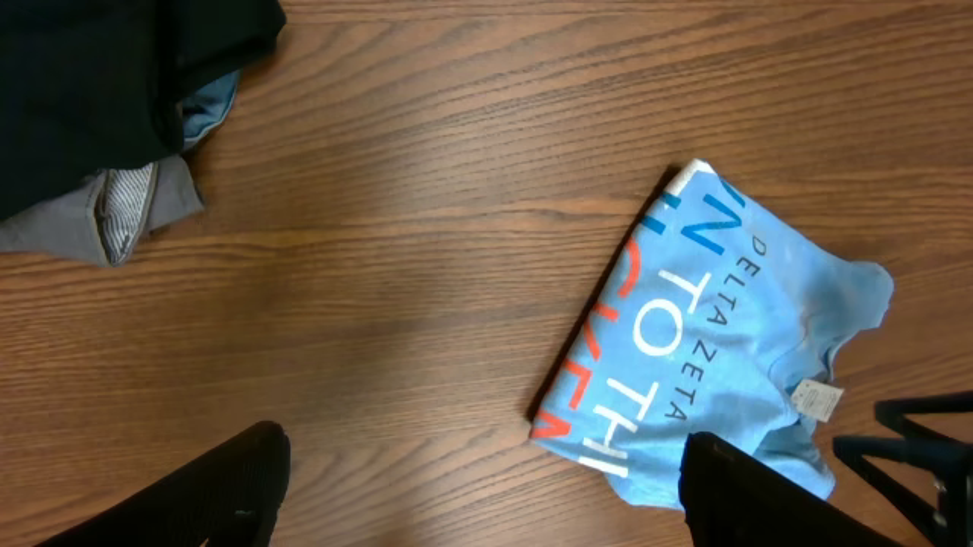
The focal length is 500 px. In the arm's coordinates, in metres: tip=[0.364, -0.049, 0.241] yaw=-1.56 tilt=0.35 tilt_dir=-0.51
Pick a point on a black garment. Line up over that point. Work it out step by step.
Black garment: pixel (107, 60)
Spot straight below the gripper: (422, 267)
Error right in the image ≈ -0.120 m
Error up in the image ≈ 0.097 m
Image right, in the arm's axes = (cos(yaw), sin(yaw)) = (cos(-1.56), sin(-1.56)) = (0.011, -1.000)
Image up, in the arm's axes = (-sin(yaw), cos(yaw)) = (1.000, 0.011)
Move = error right × image right + error up × image up = -0.120 × (0.011, -1.000) + 0.097 × (1.000, 0.011) = (0.096, 0.121) m
Target = tip + move = (0.364, -0.049) + (0.096, 0.121) = (0.460, 0.072) m
Length of the move = √(0.096² + 0.121²) = 0.154 m
Lined up before the move (within 0.02 m)? 0.154 ≥ 0.02, so no
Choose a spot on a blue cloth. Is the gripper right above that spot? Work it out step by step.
Blue cloth: pixel (732, 309)
Spot straight below the gripper: (422, 267)
Error right in the image ≈ 0.214 m
Error up in the image ≈ -0.028 m
Image right, in the arm's axes = (cos(yaw), sin(yaw)) = (cos(-1.56), sin(-1.56)) = (0.011, -1.000)
Image up, in the arm's axes = (-sin(yaw), cos(yaw)) = (1.000, 0.011)
Move = error right × image right + error up × image up = 0.214 × (0.011, -1.000) + (-0.028) × (1.000, 0.011) = (-0.026, -0.214) m
Target = tip + move = (0.364, -0.049) + (-0.026, -0.214) = (0.338, -0.263) m
Length of the move = √((-0.026)² + (-0.214)²) = 0.216 m
Lined up (within 0.02 m)? 0.216 ≥ 0.02, so no
